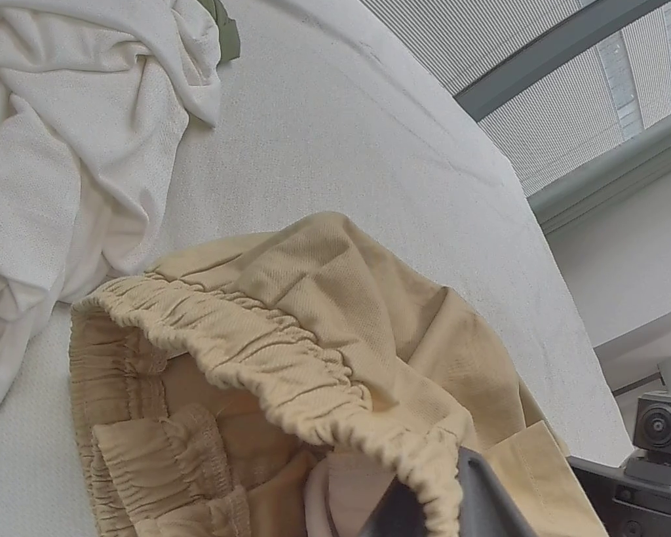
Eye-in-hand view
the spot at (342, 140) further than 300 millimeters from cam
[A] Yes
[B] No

A

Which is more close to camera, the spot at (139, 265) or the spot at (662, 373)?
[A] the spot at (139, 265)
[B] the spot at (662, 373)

A

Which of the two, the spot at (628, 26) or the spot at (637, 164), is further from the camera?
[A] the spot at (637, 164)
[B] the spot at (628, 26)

A

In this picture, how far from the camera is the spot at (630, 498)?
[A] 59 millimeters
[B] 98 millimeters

B

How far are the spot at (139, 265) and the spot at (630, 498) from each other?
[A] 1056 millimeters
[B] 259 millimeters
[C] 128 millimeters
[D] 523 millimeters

B

